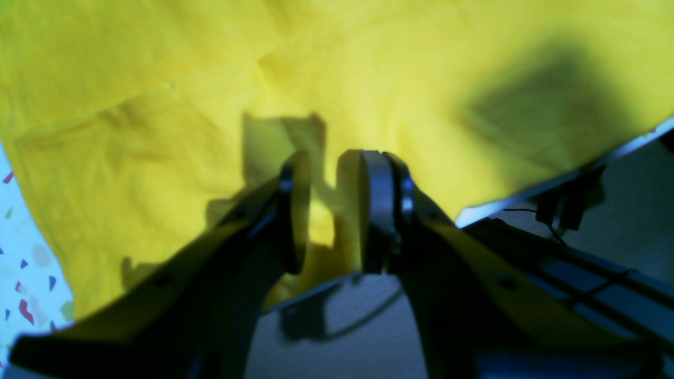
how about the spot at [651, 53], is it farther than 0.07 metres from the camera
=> yep
